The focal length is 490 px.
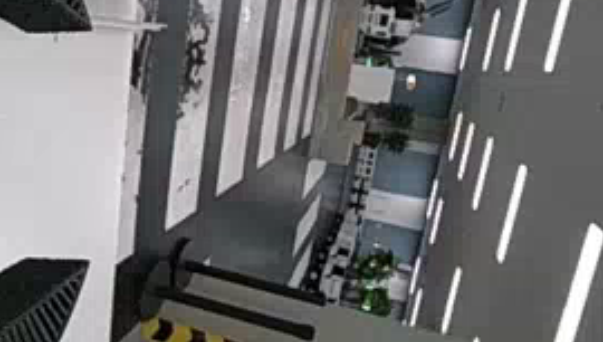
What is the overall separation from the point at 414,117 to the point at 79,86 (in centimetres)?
1304.8

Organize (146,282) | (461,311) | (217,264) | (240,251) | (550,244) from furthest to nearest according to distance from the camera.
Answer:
(461,311)
(550,244)
(240,251)
(217,264)
(146,282)

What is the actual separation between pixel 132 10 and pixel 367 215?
13.392 meters

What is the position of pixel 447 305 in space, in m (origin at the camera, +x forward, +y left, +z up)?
(8.875, -2.538, -2.342)

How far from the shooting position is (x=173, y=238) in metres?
2.712

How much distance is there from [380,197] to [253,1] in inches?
425.41

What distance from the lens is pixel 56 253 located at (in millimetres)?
511

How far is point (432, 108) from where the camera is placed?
12.941m

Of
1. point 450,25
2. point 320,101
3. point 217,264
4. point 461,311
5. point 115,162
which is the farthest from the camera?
point 450,25

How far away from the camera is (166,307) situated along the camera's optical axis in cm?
266.7

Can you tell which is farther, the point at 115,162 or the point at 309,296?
the point at 309,296

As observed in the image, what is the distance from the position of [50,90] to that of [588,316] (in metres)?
4.195

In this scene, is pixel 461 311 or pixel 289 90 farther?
pixel 461 311

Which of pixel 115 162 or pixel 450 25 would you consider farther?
pixel 450 25

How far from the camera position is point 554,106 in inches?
214.43

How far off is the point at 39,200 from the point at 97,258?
0.491 feet

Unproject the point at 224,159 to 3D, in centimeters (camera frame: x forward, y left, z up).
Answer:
(328.8, 53.1, 7.8)

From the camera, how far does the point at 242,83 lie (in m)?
3.336

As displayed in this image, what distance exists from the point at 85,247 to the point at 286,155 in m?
4.755

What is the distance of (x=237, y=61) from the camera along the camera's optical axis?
10.301 feet

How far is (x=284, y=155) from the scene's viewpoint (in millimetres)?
5224

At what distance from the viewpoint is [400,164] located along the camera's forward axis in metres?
13.328

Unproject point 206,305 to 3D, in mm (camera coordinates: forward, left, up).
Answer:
(2450, 483, -677)
